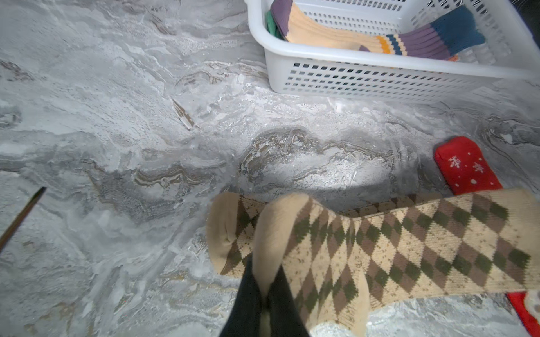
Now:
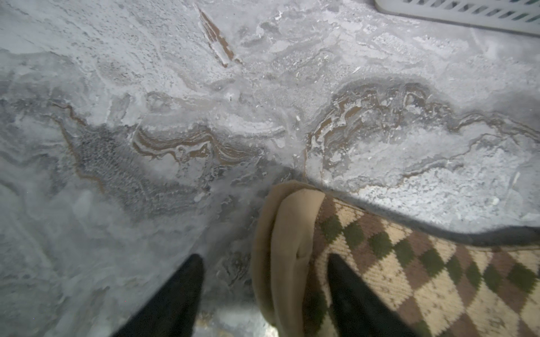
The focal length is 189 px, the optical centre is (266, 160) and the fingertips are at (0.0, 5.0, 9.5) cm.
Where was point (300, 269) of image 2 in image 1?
[229, 237]
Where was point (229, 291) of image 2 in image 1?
[196, 257]
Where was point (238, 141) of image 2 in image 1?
[198, 171]
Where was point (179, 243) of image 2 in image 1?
[165, 234]
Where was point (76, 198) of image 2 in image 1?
[100, 215]
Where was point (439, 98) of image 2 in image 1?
[311, 136]
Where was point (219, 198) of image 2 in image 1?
[188, 205]
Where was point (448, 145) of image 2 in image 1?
[317, 161]
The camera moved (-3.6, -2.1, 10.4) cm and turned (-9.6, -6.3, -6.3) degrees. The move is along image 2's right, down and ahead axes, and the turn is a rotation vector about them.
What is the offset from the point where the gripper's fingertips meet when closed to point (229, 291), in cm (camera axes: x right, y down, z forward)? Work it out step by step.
Match in image 1: (196, 257)
Lens distortion: small
Corrected for the turn = (196, 257) rotated by (9.6, 6.3, 6.3) degrees = (215, 211)
Shift in y = 211 - 291 = -80 px
Pixels from centre = 211 - 160 = 51 px
Depth = (focal length * move down - pixels from centre * move ahead) / shift = (189 * (-2.1) - 51 * 10.4) / (-80) = (-396.9 - 530.4) / (-80) = -927.3 / (-80) = 11.6 cm
Right of the camera: about -2.3 cm
Down from the camera: about 7.6 cm
From the fingertips = (right, down, depth) - fingertips = (-2.3, 7.6, 11.6) - (0.0, 5.0, 9.5) = (-2.3, 2.6, 2.1) cm
Between the fingers? no
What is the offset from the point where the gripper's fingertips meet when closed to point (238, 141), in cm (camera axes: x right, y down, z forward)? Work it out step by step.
Match in image 1: (198, 171)
Lens distortion: small
Corrected for the turn = (198, 171) rotated by (9.6, 6.3, 6.3) degrees = (221, 133)
Shift in x = 221 - 238 = -17 px
Pixels from centre = 221 - 266 = -45 px
Depth = (focal length * move right - pixels from centre * move ahead) / shift = (189 * (-3.6) - (-45) * 10.4) / (-17) = (-680.4 - (-468)) / (-17) = -212.4 / (-17) = 12.5 cm
Right of the camera = (x - centre x) * depth / focal length = (238 - 266) * 12.5 / 189 = -1.9 cm
Down from the camera = (y - centre y) * depth / focal length = (141 - 160) * 12.5 / 189 = -1.3 cm
From the fingertips = (right, down, depth) - fingertips = (-1.9, -1.3, 12.5) - (0.0, 5.0, 9.5) = (-1.9, -6.3, 3.0) cm
Between the fingers? no
